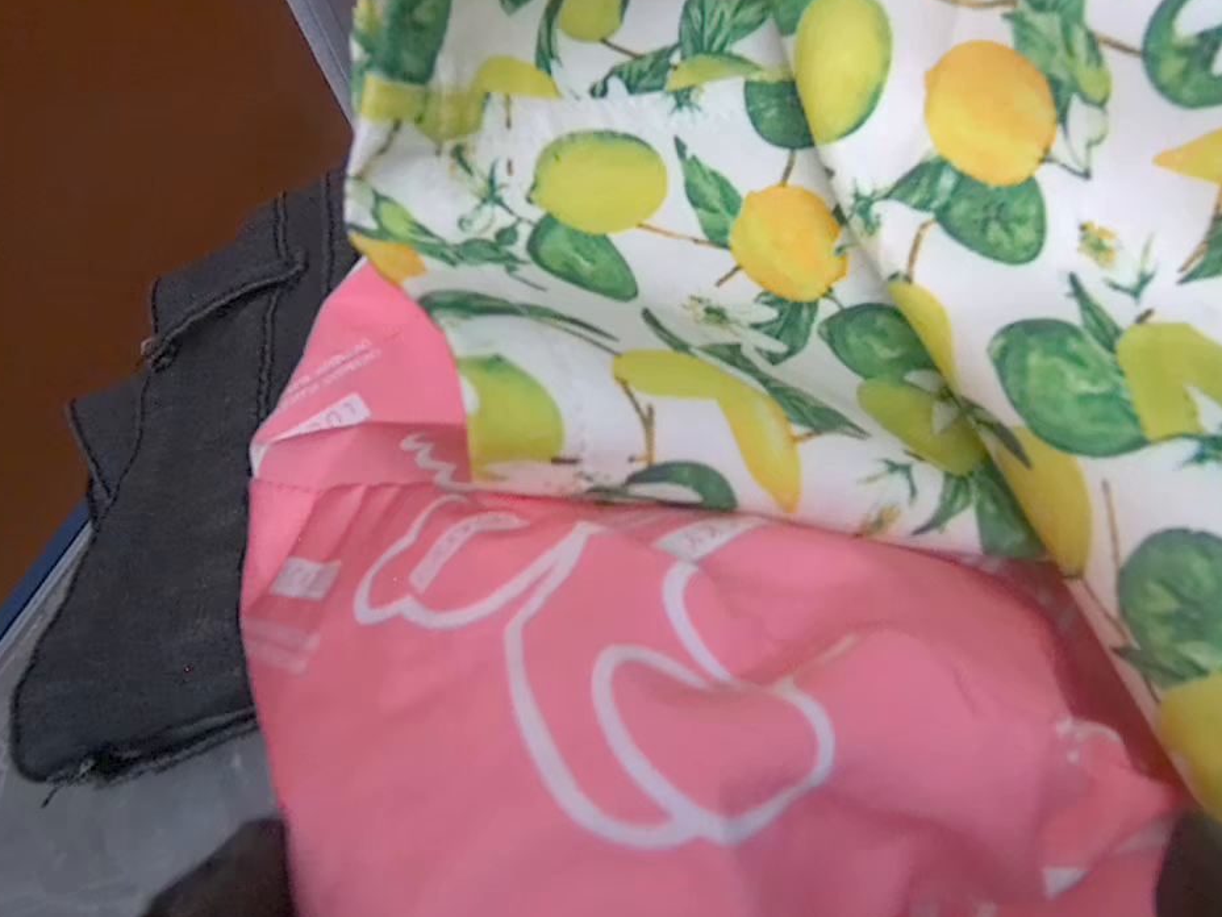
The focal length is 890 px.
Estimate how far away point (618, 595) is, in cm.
9.7
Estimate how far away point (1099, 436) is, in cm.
12.4
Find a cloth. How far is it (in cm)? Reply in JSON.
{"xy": [722, 807], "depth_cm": 8.5}
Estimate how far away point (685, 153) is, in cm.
16.3
